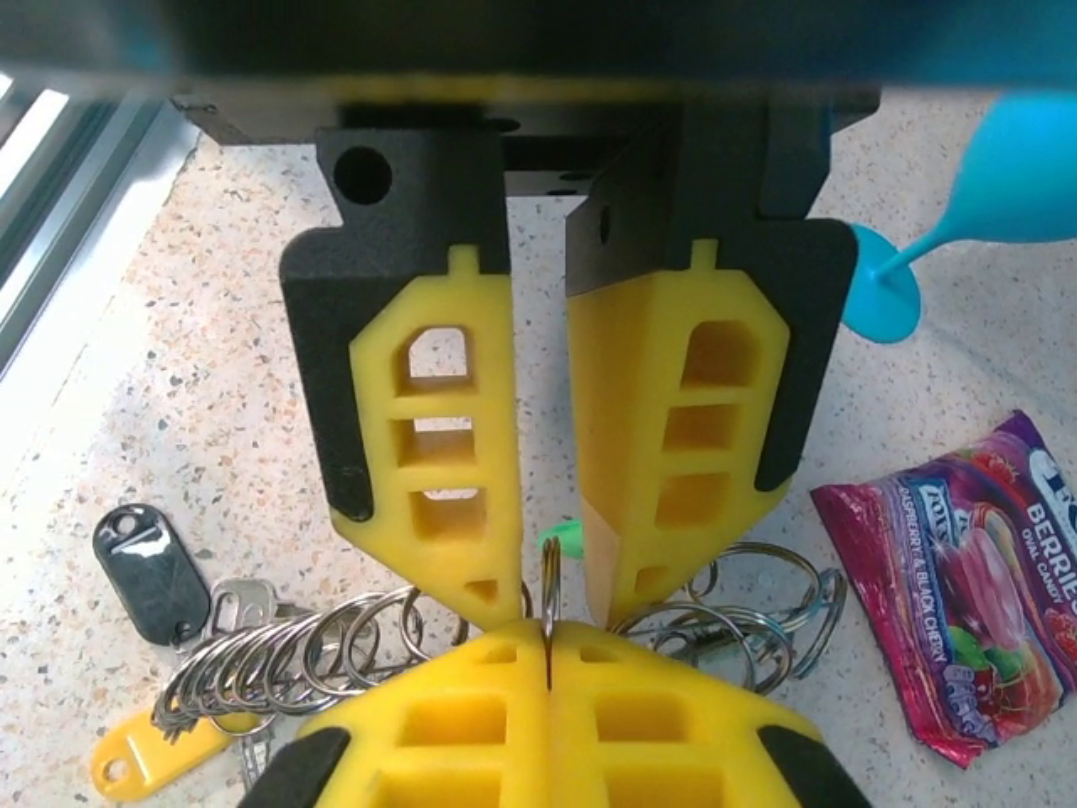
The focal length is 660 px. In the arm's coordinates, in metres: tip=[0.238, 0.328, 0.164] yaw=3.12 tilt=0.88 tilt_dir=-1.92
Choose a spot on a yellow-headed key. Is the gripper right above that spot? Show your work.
Yellow-headed key: at (135, 749)
Spot straight below the gripper: (395, 657)
Error right in the image ~ -0.074 m
Error up in the image ~ -0.026 m
Image right, in the arm's axes = (cos(yaw), sin(yaw)) = (cos(3.12), sin(3.12)) = (-1.000, 0.022)
Image up, in the arm's axes = (-sin(yaw), cos(yaw)) = (-0.022, -1.000)
Move = error right * image right + error up * image up = -0.074 * (-1.000, 0.022) + (-0.026) * (-0.022, -1.000) = (0.075, 0.024) m
Target = tip + move = (0.238, 0.328) + (0.075, 0.024) = (0.313, 0.352) m
Distance to move = sqrt(0.075**2 + 0.024**2) = 0.079 m
Lined up (within 0.02 m)? 0.079 >= 0.02, so no
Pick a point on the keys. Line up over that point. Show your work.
Keys: at (244, 610)
Spot straight below the gripper: (395, 657)
Error right in the image ~ -0.049 m
Error up in the image ~ 0.015 m
Image right, in the arm's axes = (cos(yaw), sin(yaw)) = (cos(3.12), sin(3.12)) = (-1.000, 0.022)
Image up, in the arm's axes = (-sin(yaw), cos(yaw)) = (-0.022, -1.000)
Move = error right * image right + error up * image up = -0.049 * (-1.000, 0.022) + 0.015 * (-0.022, -1.000) = (0.049, -0.016) m
Target = tip + move = (0.238, 0.328) + (0.049, -0.016) = (0.287, 0.312) m
Distance to move = sqrt(0.049**2 + (-0.016)**2) = 0.052 m
Lined up to begin with (within 0.02 m)? 0.052 >= 0.02, so no
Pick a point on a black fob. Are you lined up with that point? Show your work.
Black fob: at (148, 573)
Spot straight below the gripper: (395, 657)
Error right in the image ~ -0.080 m
Error up in the image ~ 0.025 m
Image right, in the arm's axes = (cos(yaw), sin(yaw)) = (cos(3.12), sin(3.12)) = (-1.000, 0.022)
Image up, in the arm's axes = (-sin(yaw), cos(yaw)) = (-0.022, -1.000)
Move = error right * image right + error up * image up = -0.080 * (-1.000, 0.022) + 0.025 * (-0.022, -1.000) = (0.079, -0.027) m
Target = tip + move = (0.238, 0.328) + (0.079, -0.027) = (0.317, 0.301) m
Distance to move = sqrt(0.079**2 + (-0.027)**2) = 0.083 m
Lined up (within 0.02 m)? 0.083 >= 0.02, so no
